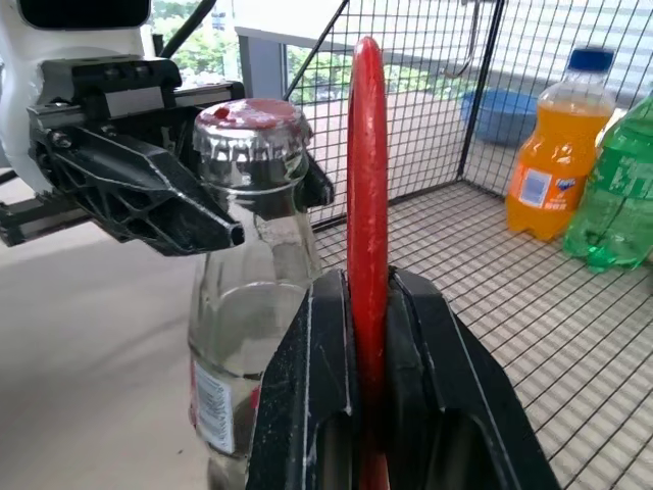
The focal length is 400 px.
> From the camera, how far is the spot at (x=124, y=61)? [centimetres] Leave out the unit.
13.9
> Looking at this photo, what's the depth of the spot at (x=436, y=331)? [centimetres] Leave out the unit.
6.6
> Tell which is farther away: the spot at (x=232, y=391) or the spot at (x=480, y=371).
spot at (x=232, y=391)
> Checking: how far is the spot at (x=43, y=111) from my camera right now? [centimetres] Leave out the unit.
12.1
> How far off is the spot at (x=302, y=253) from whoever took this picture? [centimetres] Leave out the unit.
12.6
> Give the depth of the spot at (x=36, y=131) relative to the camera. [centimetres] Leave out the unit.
12.3
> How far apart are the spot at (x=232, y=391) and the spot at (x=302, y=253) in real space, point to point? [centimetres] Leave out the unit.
5.1
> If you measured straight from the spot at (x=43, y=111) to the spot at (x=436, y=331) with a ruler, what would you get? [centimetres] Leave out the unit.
12.9
